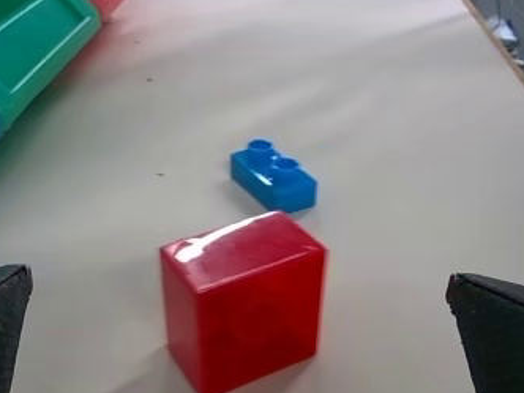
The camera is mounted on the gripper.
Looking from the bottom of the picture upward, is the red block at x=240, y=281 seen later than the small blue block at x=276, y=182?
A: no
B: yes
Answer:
A: no
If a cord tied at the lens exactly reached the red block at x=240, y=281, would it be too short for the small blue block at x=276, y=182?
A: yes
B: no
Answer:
A: yes
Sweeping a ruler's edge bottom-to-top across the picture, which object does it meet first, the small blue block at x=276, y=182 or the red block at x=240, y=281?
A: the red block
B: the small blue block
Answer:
A: the red block
